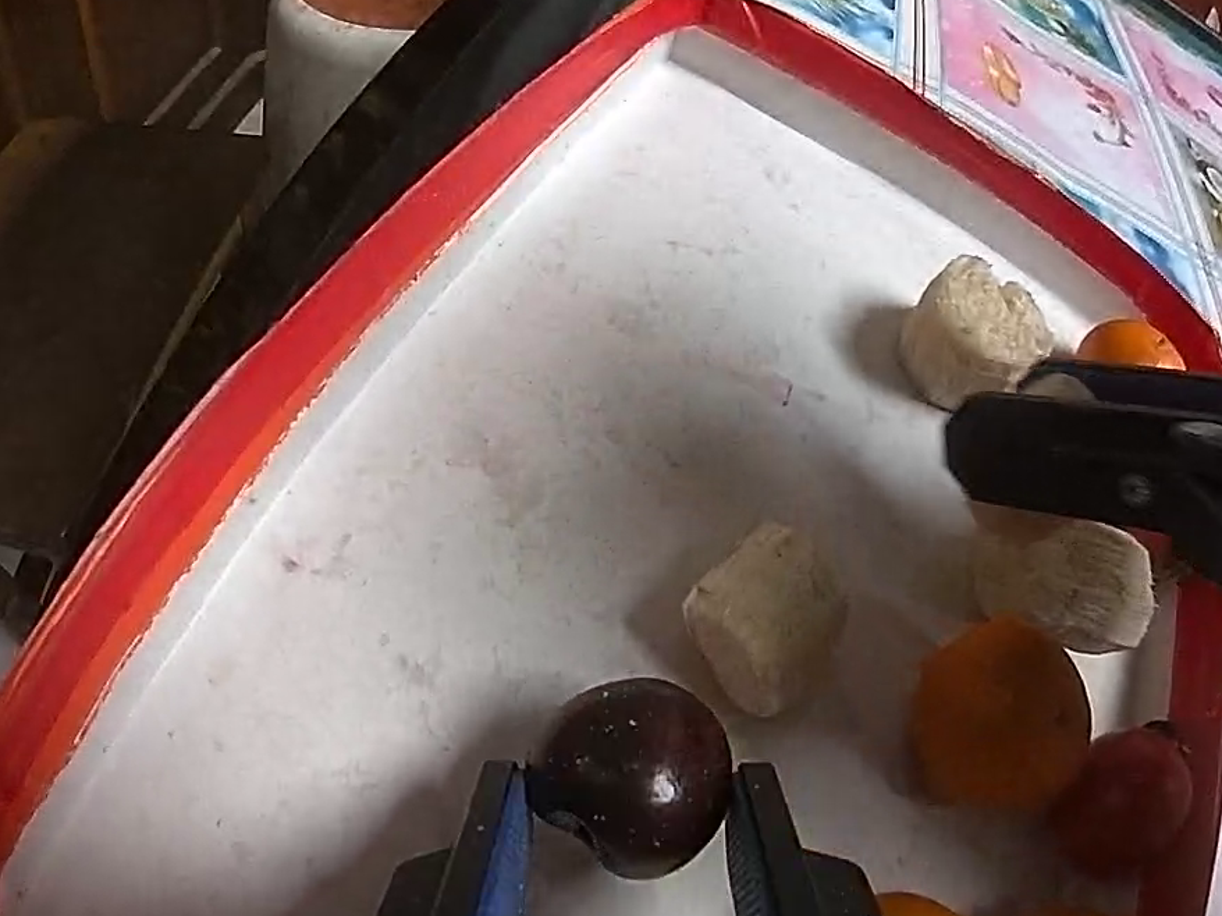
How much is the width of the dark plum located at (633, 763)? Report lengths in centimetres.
Maybe 2.7 centimetres.
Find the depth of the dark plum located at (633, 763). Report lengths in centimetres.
Roughly 11.0 centimetres from the viewpoint.
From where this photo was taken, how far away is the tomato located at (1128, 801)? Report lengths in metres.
0.143 metres.
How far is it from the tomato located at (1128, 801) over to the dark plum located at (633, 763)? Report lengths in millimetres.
It's about 104 millimetres.
